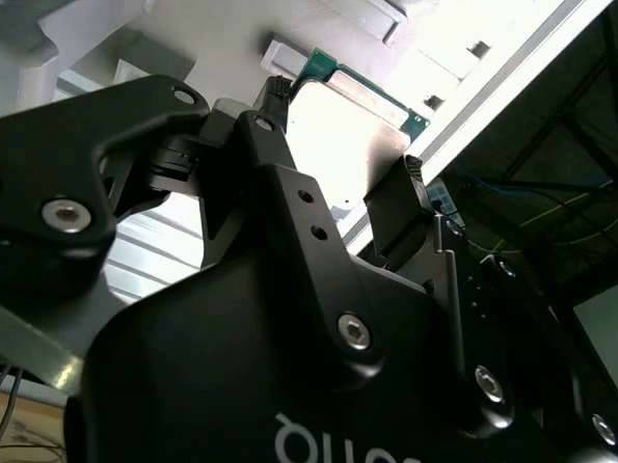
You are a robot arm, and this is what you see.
[request] Please report the distance between the lens and the spot at pixel [356, 113]. [m]
[reply] 0.140 m
[request] Please report the distance between the lens and the spot at pixel [617, 8]. [m]
[reply] 0.917 m
[request] Please report the distance between the lens and the spot at pixel [489, 180]. [m]
[reply] 1.178 m
[request] Please report the distance between the lens and the spot at pixel [357, 96]. [m]
[reply] 0.138 m
[request] Please report the distance between the lens and the spot at pixel [73, 297]. [m]
[reply] 0.065 m
[request] Please report the distance between the lens and the spot at pixel [265, 287]. [m]
[reply] 0.078 m
[request] Can you tell how far the spot at pixel [392, 236] is from the camera in m?
[reply] 0.143 m
[request] I need the actual distance from the spot at pixel [357, 96] to the spot at pixel [356, 113], not the on-screen one. [m]
[reply] 0.006 m
